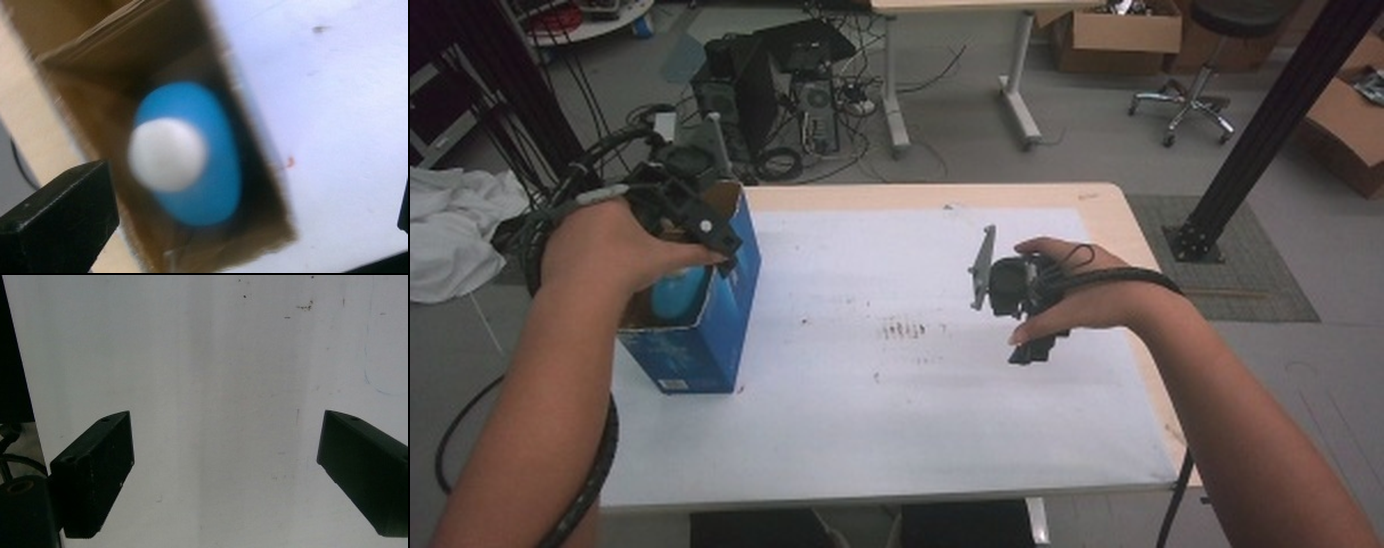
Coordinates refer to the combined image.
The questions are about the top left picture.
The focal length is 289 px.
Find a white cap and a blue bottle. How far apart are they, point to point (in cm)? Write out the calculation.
White cap: pixel (166, 155), depth: about 12.2 cm
Blue bottle: pixel (206, 173), depth: about 13.6 cm
Difference in the image plane: about 1.8 cm
Depth difference = 13.6 - 12.2 = 1.4 cm
Total distance = sqrt(difference in the image plane^2 + depth difference^2) = sqrt(1.8^2 + 1.4^2) = 2.3 cm
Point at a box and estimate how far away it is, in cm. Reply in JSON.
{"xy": [173, 260], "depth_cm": 19.1}
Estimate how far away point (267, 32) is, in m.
0.291
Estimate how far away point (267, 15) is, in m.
0.288
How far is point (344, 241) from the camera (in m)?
0.324
